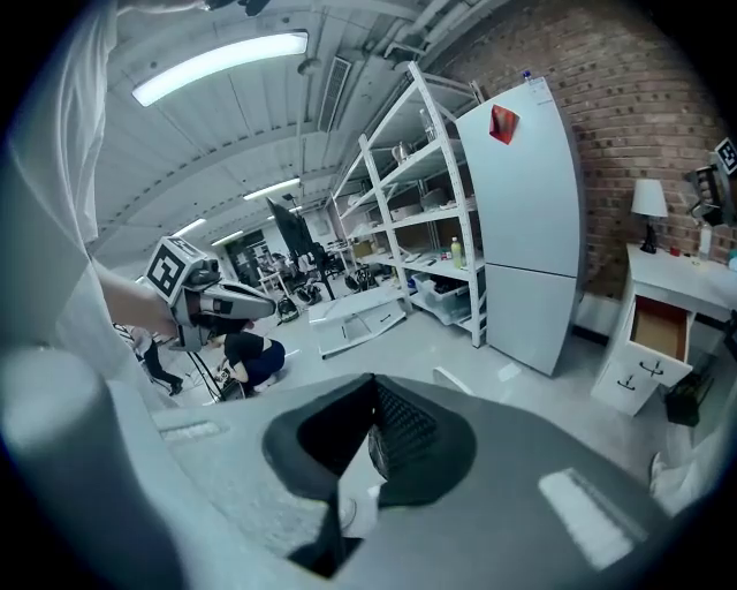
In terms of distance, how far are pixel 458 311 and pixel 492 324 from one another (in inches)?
11.57

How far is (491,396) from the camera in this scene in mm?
855

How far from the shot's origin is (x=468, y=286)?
1.206 metres

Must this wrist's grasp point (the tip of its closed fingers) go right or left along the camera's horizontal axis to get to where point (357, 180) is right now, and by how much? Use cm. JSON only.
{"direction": "left", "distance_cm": 21.6}

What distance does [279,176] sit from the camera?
3469 millimetres

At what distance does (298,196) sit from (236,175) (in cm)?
256.8

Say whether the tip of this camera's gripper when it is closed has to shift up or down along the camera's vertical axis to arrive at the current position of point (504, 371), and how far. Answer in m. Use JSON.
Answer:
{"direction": "down", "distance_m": 0.489}

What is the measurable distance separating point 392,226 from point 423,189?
660 mm

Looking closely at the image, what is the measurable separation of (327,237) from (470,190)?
4.961 meters

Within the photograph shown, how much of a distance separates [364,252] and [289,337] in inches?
74.45

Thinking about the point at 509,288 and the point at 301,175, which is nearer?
the point at 509,288

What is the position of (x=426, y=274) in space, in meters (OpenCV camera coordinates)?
(0.572, -0.172, 1.765)

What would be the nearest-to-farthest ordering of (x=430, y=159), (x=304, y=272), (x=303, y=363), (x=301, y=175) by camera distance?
1. (x=430, y=159)
2. (x=303, y=363)
3. (x=301, y=175)
4. (x=304, y=272)

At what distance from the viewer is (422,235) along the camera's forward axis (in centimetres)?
226.8

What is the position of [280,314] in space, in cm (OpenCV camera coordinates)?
(-164.1, 40.8, 292.2)

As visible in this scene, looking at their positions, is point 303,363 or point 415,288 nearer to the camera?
point 303,363

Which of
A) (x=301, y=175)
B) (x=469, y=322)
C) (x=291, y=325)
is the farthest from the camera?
(x=301, y=175)

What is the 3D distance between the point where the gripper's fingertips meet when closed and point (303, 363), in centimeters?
194.9

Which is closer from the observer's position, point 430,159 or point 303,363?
point 430,159

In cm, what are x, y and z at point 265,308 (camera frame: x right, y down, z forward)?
(-16.0, 2.5, 23.9)

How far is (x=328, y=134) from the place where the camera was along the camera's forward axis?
246.0cm

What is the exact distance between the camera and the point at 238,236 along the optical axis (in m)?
5.083

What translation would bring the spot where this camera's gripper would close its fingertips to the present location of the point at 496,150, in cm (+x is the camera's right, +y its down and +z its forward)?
(60.3, -72.5, 48.1)

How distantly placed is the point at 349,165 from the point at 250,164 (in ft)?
6.718

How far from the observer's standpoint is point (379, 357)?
154.5cm

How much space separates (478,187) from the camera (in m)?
0.784

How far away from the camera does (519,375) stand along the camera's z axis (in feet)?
2.869
